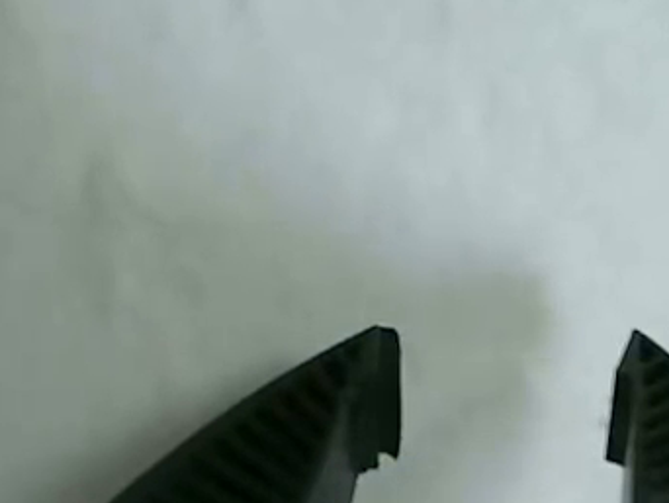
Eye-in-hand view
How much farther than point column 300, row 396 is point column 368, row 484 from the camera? 2.2 cm
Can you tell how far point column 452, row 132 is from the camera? 14.1 cm
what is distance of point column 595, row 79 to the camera 14.2 cm
